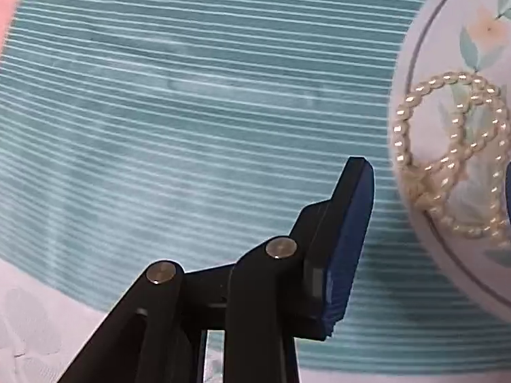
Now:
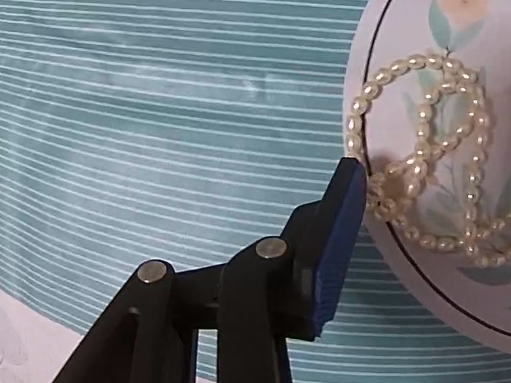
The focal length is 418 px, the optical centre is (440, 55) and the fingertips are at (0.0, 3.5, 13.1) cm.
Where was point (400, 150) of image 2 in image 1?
[436, 151]
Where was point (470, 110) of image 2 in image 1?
[494, 118]
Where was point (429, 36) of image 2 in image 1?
[460, 57]
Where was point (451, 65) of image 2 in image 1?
[478, 81]
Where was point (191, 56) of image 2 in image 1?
[253, 68]
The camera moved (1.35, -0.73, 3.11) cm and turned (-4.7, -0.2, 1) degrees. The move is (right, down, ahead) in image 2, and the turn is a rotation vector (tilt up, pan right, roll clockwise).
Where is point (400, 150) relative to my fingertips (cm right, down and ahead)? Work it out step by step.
Same point in image 1: (436, 151)
Lens distortion: small
With the camera's turn undone = (436, 151) rotated by (4.7, 0.2, -1) degrees = (439, 116)
Disparity in x = 439 - 400 = 39 px
Pixels from centre = 439 - 440 = -1 px
Depth = (focal length × move right - pixels from centre × move ahead) / disparity = (418 × 1.35 - (-1) × 3.11) / 39 = (564.3 - (-3.11)) / 39 = 567.41 / 39 = 14.5 cm
Right of the camera = (x - centre x) × depth / focal length = (400 - 440) × 14.5 / 418 = -1.4 cm
Down from the camera = (y - centre y) × depth / focal length = (150 - 55) × 14.5 / 418 = 3.3 cm
Offset = (right, down, depth) - fingertips = (-1.4, 3.3, 14.5) - (0.0, 3.5, 13.1) = (-1.4, -0.2, 1.4) cm
Would the fingertips close on that exact spot? maybe
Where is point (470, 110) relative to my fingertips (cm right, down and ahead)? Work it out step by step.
Same point in image 1: (494, 118)
Lens distortion: small
With the camera's turn undone = (494, 118) rotated by (4.7, 0.2, -1) degrees = (496, 82)
Disparity in y = 82 - 110 = -28 px
Pixels from centre = 82 - 55 = 27 px
Depth = (focal length × move down - pixels from centre × move ahead) / disparity = (418 × (-0.73) - 27 × 3.11) / (-28) = (-305.14 - 83.97) / (-28) = -389.11 / (-28) = 13.9 cm
Right of the camera = (x - centre x) × depth / focal length = (470 - 440) × 13.9 / 418 = 1.0 cm
Down from the camera = (y - centre y) × depth / focal length = (110 - 55) × 13.9 / 418 = 1.8 cm
Offset = (right, down, depth) - fingertips = (1.0, 1.8, 13.9) - (0.0, 3.5, 13.1) = (1.0, -1.7, 0.8) cm
Would the fingertips close on that exact spot? maybe
